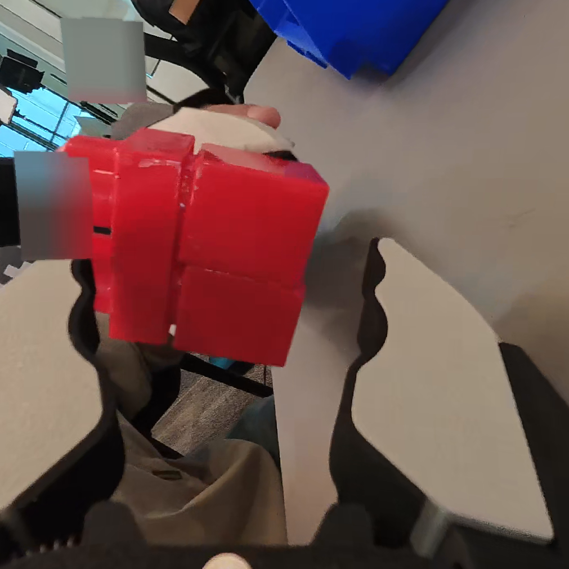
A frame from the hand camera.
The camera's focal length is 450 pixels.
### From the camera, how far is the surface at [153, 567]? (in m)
0.050 m

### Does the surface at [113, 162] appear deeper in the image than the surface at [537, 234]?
No

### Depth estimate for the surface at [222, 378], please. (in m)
0.934 m

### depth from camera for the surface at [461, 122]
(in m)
0.248 m

